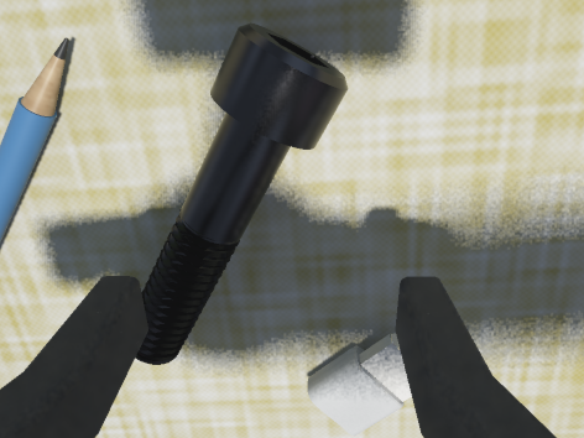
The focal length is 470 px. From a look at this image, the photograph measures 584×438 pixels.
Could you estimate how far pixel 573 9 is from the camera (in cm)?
12.3

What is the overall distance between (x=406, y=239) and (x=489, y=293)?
37 mm

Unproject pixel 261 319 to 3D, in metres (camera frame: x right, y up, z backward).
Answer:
(-0.011, -0.037, -0.172)

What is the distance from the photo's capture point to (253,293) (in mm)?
167

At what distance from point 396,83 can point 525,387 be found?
12.9 cm

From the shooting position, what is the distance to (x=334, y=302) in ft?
0.55

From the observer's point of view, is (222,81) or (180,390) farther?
(180,390)

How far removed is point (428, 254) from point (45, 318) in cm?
14.2

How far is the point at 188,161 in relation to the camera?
147mm

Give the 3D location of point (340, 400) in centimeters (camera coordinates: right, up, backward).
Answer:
(1.8, -6.5, -16.8)

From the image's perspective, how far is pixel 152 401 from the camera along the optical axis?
7.56 inches

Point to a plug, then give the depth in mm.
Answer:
(361, 385), 165 mm

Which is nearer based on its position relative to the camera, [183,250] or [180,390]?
[183,250]

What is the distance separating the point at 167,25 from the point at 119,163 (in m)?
0.04

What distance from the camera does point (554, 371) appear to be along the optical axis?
175mm

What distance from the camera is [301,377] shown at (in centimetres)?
18.3

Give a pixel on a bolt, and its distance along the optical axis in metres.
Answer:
(235, 173), 0.121 metres

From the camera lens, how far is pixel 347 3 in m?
0.12
